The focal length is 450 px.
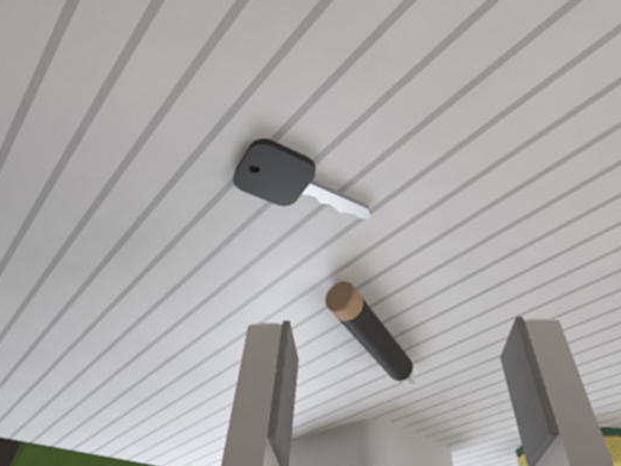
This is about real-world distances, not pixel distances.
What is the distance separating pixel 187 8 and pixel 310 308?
15.6 centimetres

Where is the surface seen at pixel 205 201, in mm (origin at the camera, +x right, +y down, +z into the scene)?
(-40, -13, 181)

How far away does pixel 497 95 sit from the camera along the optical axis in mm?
135

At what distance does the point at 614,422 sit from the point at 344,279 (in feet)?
0.99

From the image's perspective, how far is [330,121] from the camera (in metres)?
0.15

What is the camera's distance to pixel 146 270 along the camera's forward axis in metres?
0.22

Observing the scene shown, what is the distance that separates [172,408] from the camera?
0.35m

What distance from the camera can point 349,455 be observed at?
0.35 m

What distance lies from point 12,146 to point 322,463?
315 millimetres

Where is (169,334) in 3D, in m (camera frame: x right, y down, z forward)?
(-0.077, 0.056, 0.265)

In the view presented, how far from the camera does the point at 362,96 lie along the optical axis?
139 millimetres

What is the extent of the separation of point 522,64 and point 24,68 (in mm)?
148

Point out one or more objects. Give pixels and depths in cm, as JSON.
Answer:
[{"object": "marker", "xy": [369, 331], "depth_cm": 22.5}, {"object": "key", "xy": [288, 178], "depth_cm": 16.4}, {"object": "tray", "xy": [367, 455], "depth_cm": 34.4}]

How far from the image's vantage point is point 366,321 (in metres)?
0.22

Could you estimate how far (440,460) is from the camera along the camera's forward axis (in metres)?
0.39
